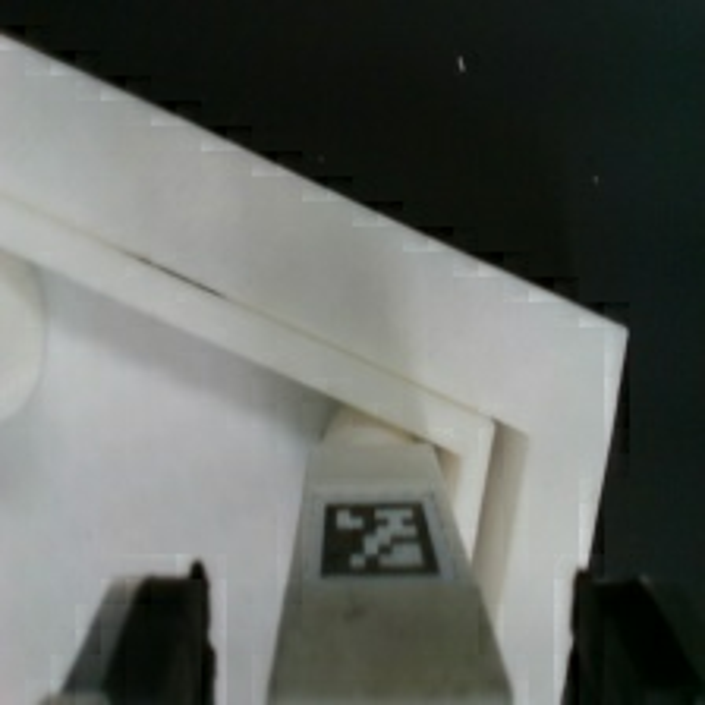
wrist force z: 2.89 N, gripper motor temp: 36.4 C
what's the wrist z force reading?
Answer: 2.89 N
What is the depth value of the spot at (394,552)? A rough figure will do.
Answer: 8 centimeters
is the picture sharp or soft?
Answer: It's soft and low-res, with visible compression artifacts.
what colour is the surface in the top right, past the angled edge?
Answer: It's very dark, close to black.
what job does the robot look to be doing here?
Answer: assembling white parts
